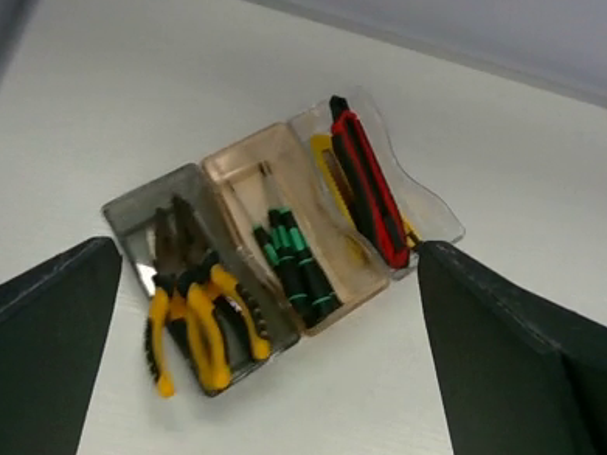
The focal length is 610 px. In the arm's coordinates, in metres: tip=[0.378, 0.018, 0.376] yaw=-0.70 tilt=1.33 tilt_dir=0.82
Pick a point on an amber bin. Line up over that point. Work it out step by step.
Amber bin: pixel (247, 162)
Where the gripper would land: (186, 400)
Error right in the image ~ 0.032 m
Error up in the image ~ 0.180 m
Image right, in the arm's axes = (cos(yaw), sin(yaw)) = (cos(-0.70), sin(-0.70)) = (0.765, -0.644)
Image up, in the arm's axes = (-sin(yaw), cos(yaw)) = (0.644, 0.765)
Move = error right * image right + error up * image up = 0.032 * (0.765, -0.644) + 0.180 * (0.644, 0.765) = (0.140, 0.117) m
New position = tip + move = (0.378, 0.018) + (0.140, 0.117) = (0.518, 0.135) m
Distance to move = sqrt(0.140**2 + 0.117**2) = 0.182 m
Lined up already (within 0.02 m)? 0.182 >= 0.02, so no
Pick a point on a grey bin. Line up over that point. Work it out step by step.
Grey bin: pixel (134, 215)
Where the gripper would land: (186, 400)
Error right in the image ~ -0.054 m
Error up in the image ~ 0.137 m
Image right, in the arm's axes = (cos(yaw), sin(yaw)) = (cos(-0.70), sin(-0.70)) = (0.765, -0.644)
Image up, in the arm's axes = (-sin(yaw), cos(yaw)) = (0.644, 0.765)
Move = error right * image right + error up * image up = -0.054 * (0.765, -0.644) + 0.137 * (0.644, 0.765) = (0.047, 0.140) m
New position = tip + move = (0.378, 0.018) + (0.047, 0.140) = (0.425, 0.158) m
Distance to move = sqrt(0.047**2 + 0.140**2) = 0.148 m
Lined up already (within 0.02 m)? 0.148 >= 0.02, so no
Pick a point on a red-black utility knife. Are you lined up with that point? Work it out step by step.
Red-black utility knife: pixel (367, 182)
Where the gripper would land: (186, 400)
Error right in the image ~ 0.133 m
Error up in the image ~ 0.172 m
Image right, in the arm's axes = (cos(yaw), sin(yaw)) = (cos(-0.70), sin(-0.70)) = (0.765, -0.644)
Image up, in the arm's axes = (-sin(yaw), cos(yaw)) = (0.644, 0.765)
Move = error right * image right + error up * image up = 0.133 * (0.765, -0.644) + 0.172 * (0.644, 0.765) = (0.213, 0.046) m
New position = tip + move = (0.378, 0.018) + (0.213, 0.046) = (0.591, 0.064) m
Distance to move = sqrt(0.213**2 + 0.046**2) = 0.218 m
Lined up (within 0.02 m)? 0.218 >= 0.02, so no
